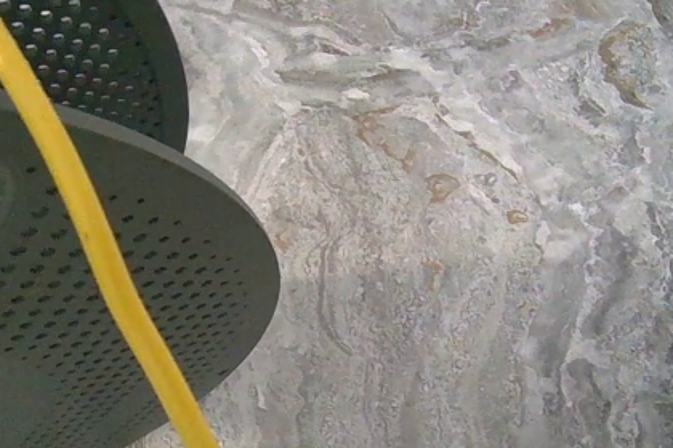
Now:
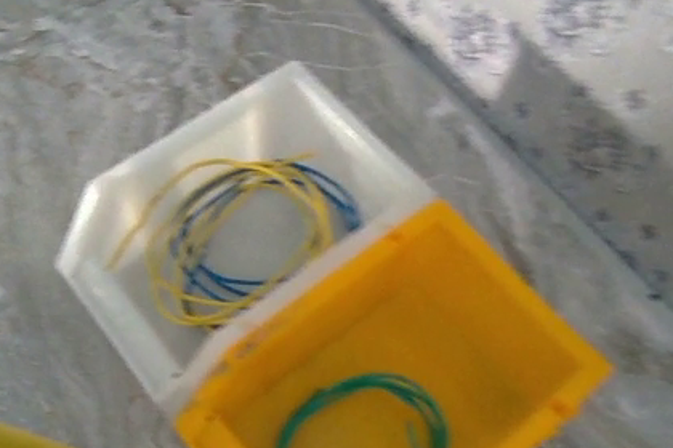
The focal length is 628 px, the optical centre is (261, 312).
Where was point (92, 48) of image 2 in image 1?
[477, 122]
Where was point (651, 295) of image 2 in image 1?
out of view
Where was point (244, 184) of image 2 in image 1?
out of view
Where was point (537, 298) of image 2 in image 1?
out of view
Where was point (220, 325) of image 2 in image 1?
out of view
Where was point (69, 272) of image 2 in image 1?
out of view
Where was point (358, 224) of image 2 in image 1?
out of view
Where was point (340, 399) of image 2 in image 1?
out of view
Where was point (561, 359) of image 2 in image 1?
out of view
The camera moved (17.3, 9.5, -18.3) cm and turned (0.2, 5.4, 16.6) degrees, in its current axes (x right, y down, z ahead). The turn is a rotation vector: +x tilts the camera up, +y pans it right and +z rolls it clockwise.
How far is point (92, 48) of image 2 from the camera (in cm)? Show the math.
In image 1: (477, 122)
Lens distortion: small
With the camera's turn undone = (477, 122) rotated by (-0.2, -5.4, -16.6) degrees = (353, 85)
Parallax in x = 353 − 92 = 261 px
Pixels from centre = 353 − 261 = 92 px
Depth = (focal length × move right − pixels from centre × move ahead) ÷ parallax = (628 × 17.3 − 92 × (-18.3)) ÷ 261 = (10864.4 − (-1683.6)) ÷ 261 = 12548 ÷ 261 = 48.1 cm
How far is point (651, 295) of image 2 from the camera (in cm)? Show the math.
In image 1: out of view, so can't triangulate
Depth ≈ 40.2 cm
